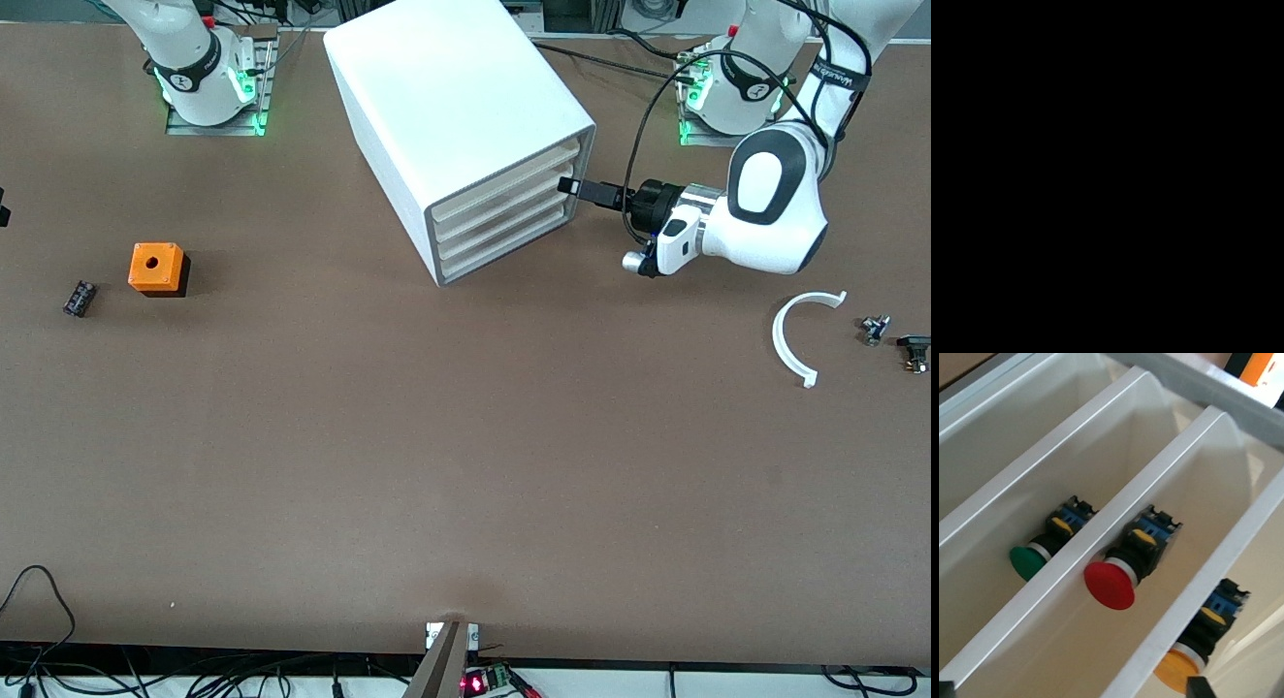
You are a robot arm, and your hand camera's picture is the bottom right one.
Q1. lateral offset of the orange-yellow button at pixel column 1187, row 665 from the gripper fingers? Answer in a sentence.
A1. That's 6.0cm to the right.

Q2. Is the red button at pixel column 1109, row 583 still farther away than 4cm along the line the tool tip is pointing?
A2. Yep

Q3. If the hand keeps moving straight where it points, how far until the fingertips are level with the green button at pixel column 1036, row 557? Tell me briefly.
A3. Approx. 9.0cm.

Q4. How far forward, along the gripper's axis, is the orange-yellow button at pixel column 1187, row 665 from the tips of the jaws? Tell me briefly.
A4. 5.7cm.

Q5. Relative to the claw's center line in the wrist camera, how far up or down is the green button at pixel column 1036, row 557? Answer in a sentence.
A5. Move 4.2cm up.

